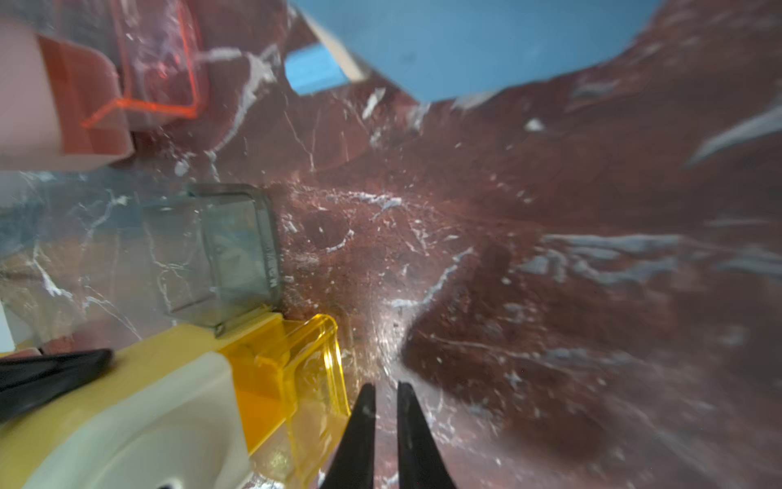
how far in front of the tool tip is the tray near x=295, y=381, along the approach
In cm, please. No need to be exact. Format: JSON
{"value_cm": 1}

